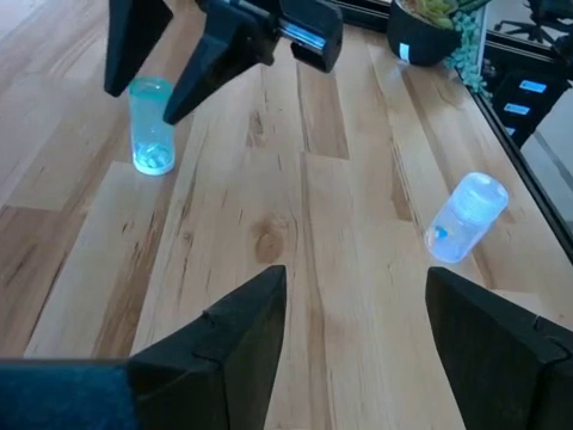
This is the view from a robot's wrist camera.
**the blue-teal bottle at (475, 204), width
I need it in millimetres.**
Approximately 32 millimetres

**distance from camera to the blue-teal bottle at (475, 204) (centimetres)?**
Approximately 24.2 centimetres

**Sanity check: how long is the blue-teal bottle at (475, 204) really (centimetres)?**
Approximately 6.6 centimetres

